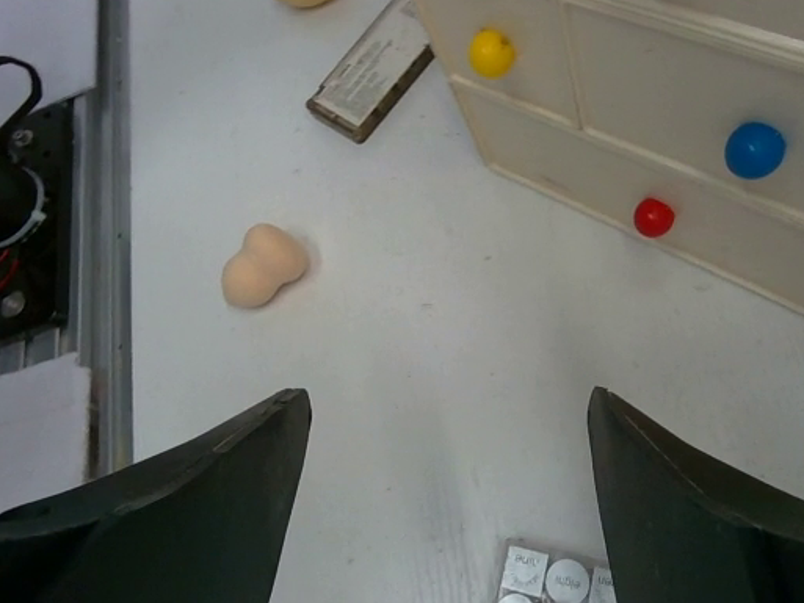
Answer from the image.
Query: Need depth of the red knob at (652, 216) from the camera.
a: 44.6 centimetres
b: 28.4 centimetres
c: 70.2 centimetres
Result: b
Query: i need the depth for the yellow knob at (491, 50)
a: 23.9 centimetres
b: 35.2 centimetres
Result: a
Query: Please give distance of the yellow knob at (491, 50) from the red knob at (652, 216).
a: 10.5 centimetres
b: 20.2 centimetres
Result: a
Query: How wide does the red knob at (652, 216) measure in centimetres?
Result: 1.8 centimetres.
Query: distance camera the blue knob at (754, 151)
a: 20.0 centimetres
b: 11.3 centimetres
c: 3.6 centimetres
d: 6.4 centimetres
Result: a
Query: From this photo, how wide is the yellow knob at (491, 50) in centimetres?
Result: 1.9 centimetres.
